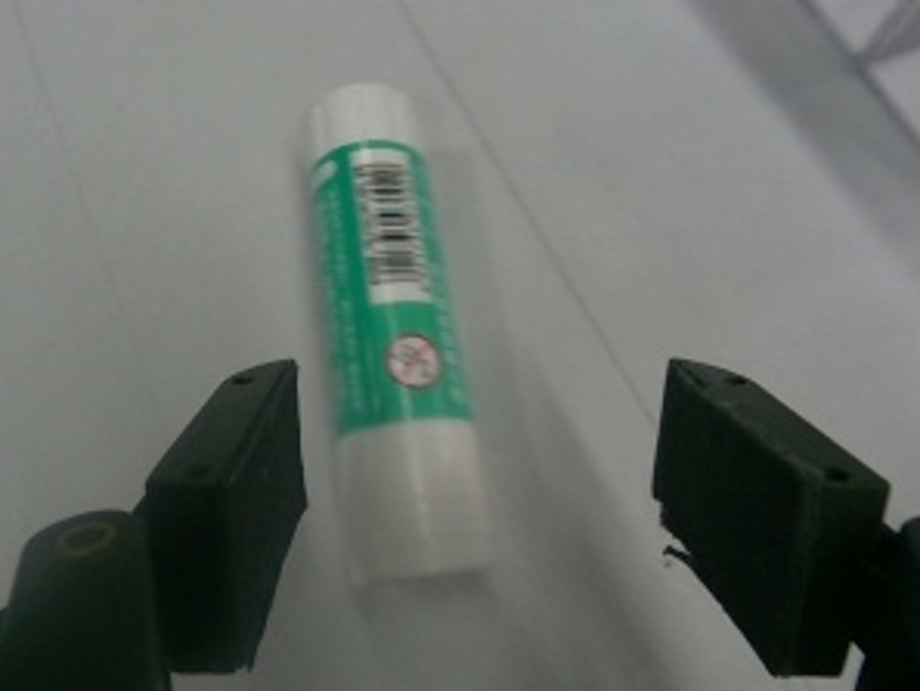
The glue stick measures twenty-two millimetres across.
